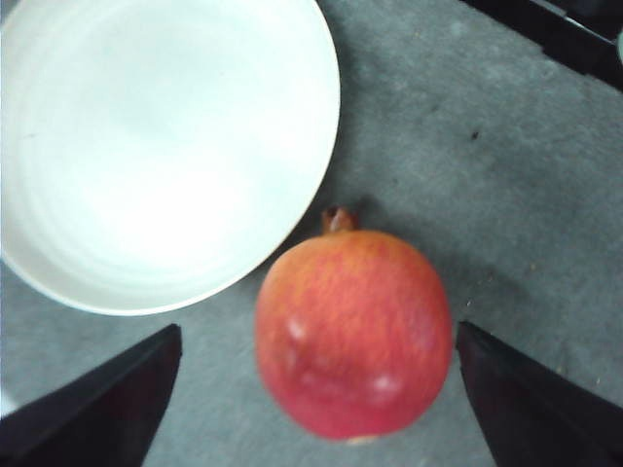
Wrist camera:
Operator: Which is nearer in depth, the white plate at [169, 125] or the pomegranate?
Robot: The pomegranate is nearer the lens.
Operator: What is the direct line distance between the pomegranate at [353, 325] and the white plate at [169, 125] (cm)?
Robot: Roughly 15.9 cm.
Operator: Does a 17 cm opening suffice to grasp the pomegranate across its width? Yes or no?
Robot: Yes.
